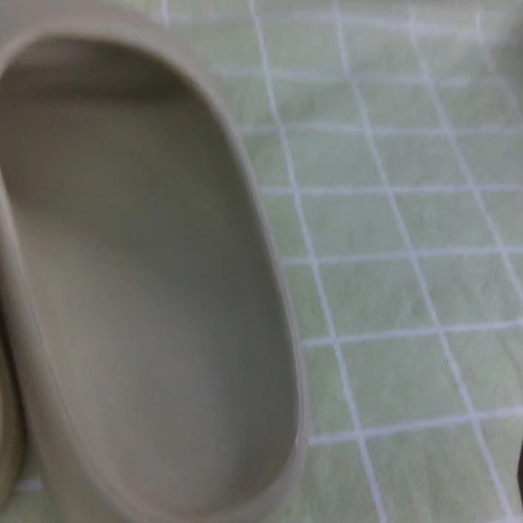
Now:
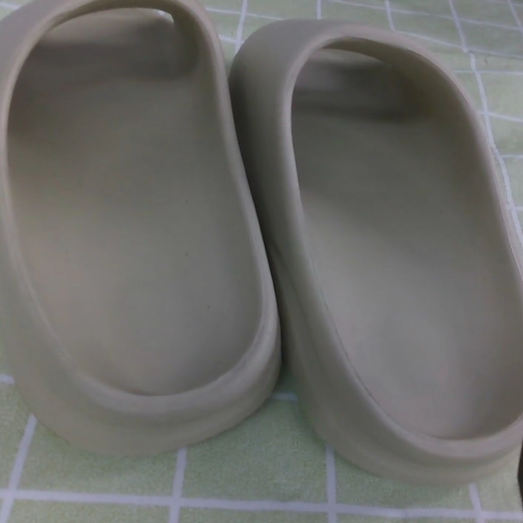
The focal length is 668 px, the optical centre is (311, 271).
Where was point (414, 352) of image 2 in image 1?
[173, 409]
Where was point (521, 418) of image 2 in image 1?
[282, 475]
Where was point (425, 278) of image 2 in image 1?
[187, 311]
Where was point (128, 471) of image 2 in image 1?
out of view
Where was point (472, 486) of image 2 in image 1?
out of view
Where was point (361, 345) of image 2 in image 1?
[111, 414]
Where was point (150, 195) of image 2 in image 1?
out of view
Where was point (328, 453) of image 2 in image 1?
out of view
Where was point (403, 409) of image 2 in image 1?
[158, 486]
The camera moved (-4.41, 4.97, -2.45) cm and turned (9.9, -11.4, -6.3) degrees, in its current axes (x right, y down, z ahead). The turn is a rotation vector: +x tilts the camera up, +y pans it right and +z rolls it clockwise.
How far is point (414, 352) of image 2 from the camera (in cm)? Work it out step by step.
In image 1: (173, 409)
Lens distortion: small
Without the rotation = (173, 409) rotated by (-9.9, 11.4, 6.3) degrees = (283, 521)
Shift in y = 521 − 352 = 169 px
Pixels from centre = 521 − 271 = 250 px
Depth = (focal length × move down − pixels from centre × move ahead) ÷ shift = (668 × 4.97 − 250 × (-2.45)) ÷ 169 = (3319.96 − (-612.5)) ÷ 169 = 3932.46 ÷ 169 = 23.3 cm
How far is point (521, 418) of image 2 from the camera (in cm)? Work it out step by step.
In image 1: (282, 475)
Lens distortion: small
Without the rotation = (282, 475) rotated by (-9.9, 11.4, 6.3) degrees = (388, 615)
Shift in y = 615 − 418 = 197 px
Pixels from centre = 615 − 271 = 344 px
Depth = (focal length × move down − pixels from centre × move ahead) ÷ shift = (668 × 4.97 − 344 × (-2.45)) ÷ 197 = (3319.96 − (-842.8)) ÷ 197 = 4162.76 ÷ 197 = 21.1 cm
